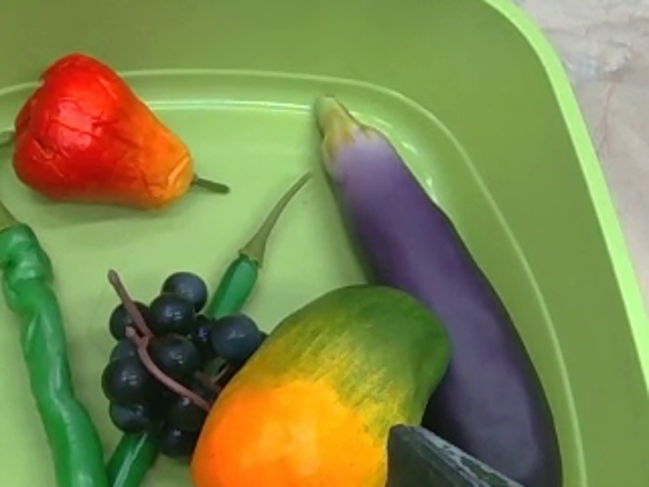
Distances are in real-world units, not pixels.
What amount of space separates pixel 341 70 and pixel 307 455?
209 mm

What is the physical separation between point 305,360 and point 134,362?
6.3cm

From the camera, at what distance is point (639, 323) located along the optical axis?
1.119 ft

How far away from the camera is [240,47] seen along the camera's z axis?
15.50 inches

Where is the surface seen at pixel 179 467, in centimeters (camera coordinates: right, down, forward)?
(-5.8, 8.9, 33.9)

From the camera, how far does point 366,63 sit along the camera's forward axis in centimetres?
41.2

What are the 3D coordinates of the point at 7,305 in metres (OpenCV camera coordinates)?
(-0.132, 0.025, 0.349)

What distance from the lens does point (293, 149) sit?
417 mm

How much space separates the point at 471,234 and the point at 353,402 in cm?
15.9

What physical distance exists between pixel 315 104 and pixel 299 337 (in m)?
0.162

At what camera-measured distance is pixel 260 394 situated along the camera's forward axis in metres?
0.273

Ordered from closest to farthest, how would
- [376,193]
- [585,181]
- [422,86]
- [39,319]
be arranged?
1. [39,319]
2. [585,181]
3. [376,193]
4. [422,86]

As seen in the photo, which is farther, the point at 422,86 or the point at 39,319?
the point at 422,86

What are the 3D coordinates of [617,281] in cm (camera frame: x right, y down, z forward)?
(10.6, 1.5, 34.7)

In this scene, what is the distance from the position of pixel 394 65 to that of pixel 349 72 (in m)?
0.020

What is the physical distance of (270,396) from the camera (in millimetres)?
271

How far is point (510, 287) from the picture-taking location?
1.304 feet

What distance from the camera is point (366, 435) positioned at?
10.83 inches

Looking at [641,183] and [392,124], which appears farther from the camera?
[641,183]

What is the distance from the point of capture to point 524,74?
383 millimetres

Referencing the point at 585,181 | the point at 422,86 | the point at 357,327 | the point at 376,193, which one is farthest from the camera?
the point at 422,86

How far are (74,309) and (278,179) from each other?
11.3cm

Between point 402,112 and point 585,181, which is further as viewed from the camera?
point 402,112
